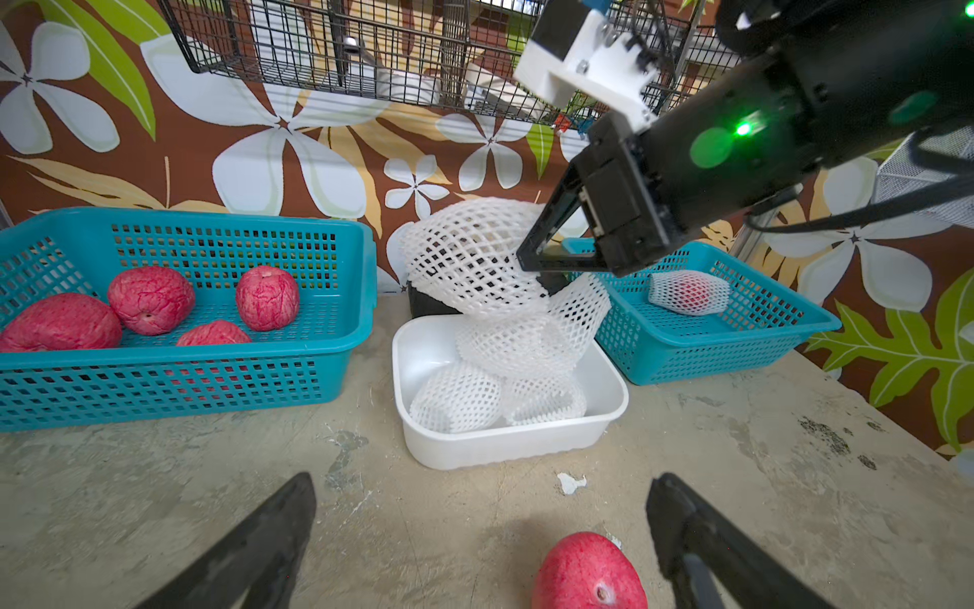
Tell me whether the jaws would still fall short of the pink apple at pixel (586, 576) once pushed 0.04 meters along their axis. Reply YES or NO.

YES

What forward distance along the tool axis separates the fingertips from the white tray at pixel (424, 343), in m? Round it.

0.28 meters

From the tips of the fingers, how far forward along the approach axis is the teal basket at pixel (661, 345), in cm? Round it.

28 centimeters

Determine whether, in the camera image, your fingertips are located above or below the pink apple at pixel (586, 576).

Above

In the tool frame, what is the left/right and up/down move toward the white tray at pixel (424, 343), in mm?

Left by 73 millimeters and down by 142 millimeters

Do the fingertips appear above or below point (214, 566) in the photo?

Above

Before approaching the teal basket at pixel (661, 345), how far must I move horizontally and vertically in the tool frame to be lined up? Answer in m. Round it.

Right by 0.21 meters and down by 0.14 meters

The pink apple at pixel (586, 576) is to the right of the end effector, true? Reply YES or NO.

YES

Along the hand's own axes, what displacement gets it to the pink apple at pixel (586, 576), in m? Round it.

Right by 0.07 meters, down by 0.16 meters and forward by 0.06 meters

